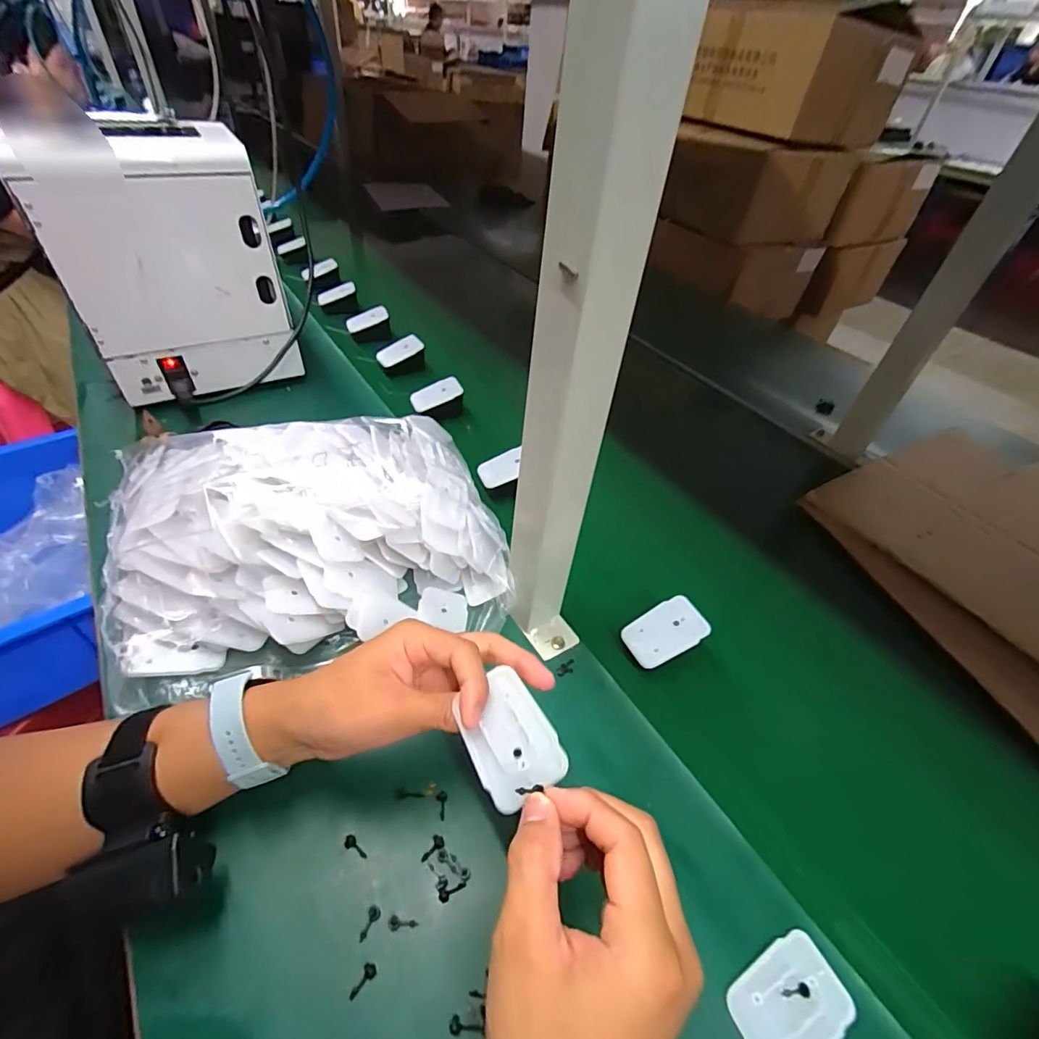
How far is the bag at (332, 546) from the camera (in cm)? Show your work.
Edge pixels: (100, 627), (506, 538)
Real size ≈ 37.8 cm
Apparent size = √((506 − 100)² + (627 − 538)²) = 416 px
Focal length ≈ 490 px
Depth = focal length × real size ÷ apparent size = 490 × 37.8 ÷ 416 = 44.5 cm
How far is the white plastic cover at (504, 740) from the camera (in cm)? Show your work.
Edge pixels: (488, 672), (557, 784)
Real size ≈ 7.3 cm
Apparent size = √((557 − 488)² + (784 − 672)²) = 132 px
Depth = focal length × real size ÷ apparent size = 490 × 7.3 ÷ 132 = 27.1 cm
